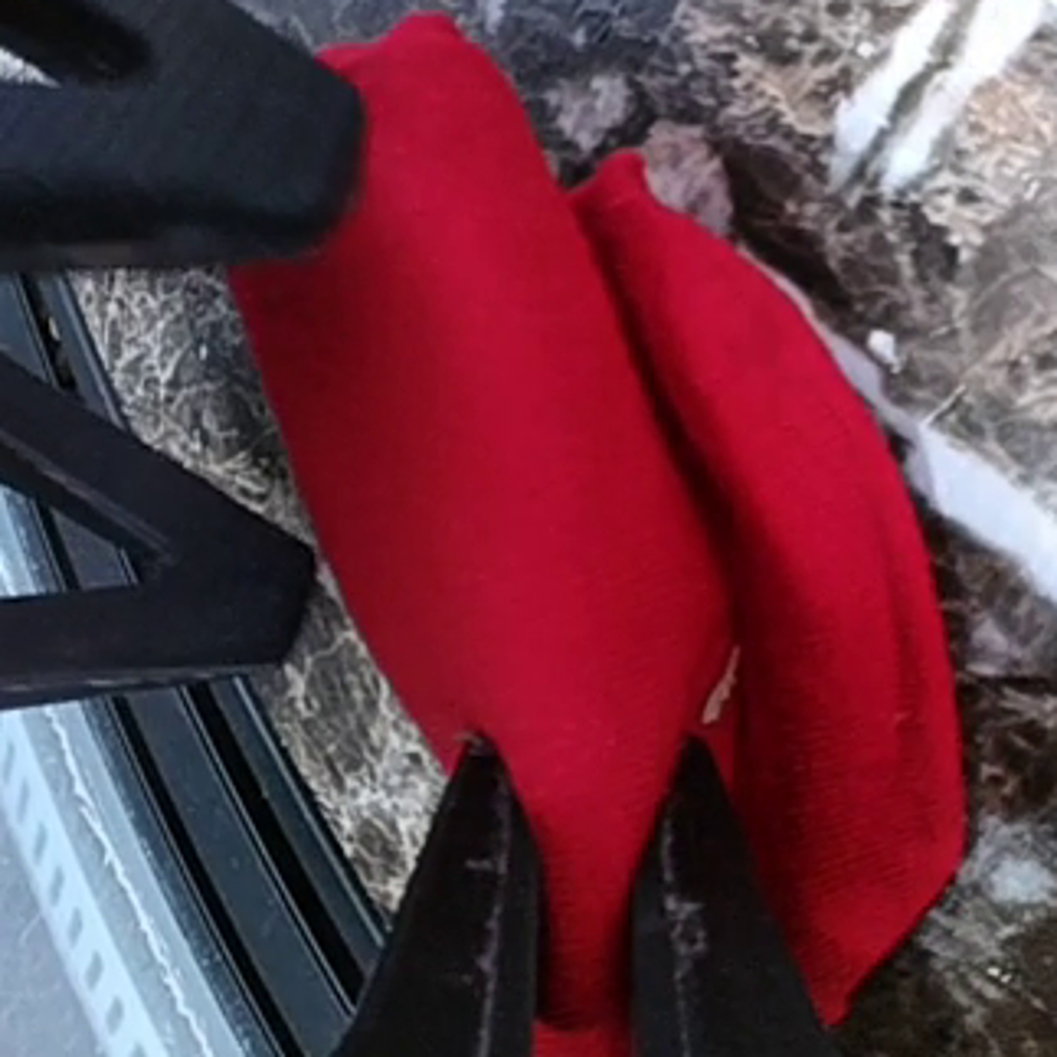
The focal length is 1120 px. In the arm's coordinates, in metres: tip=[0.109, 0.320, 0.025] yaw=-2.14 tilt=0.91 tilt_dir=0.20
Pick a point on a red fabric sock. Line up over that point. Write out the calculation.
Red fabric sock: pixel (607, 495)
Spot straight below the gripper: (739, 736)
Error right in the picture ≈ 0.004 m
Error up in the picture ≈ 0.023 m
Picture right, in the arm's axes = (cos(yaw), sin(yaw)) = (cos(-2.14), sin(-2.14)) = (-0.539, -0.842)
Picture up, in the arm's axes = (-sin(yaw), cos(yaw)) = (0.842, -0.539)
Move = error right · picture right + error up · picture up = 0.004 · (-0.539, -0.842) + 0.023 · (0.842, -0.539) = (0.017, -0.016) m
Target = tip + move = (0.109, 0.320) + (0.017, -0.016) = (0.126, 0.304) m
Length of the move = √(0.017² + (-0.016)²) = 0.023 m
Lined up before moving (within 0.02 m)? 0.023 ≥ 0.02, so no
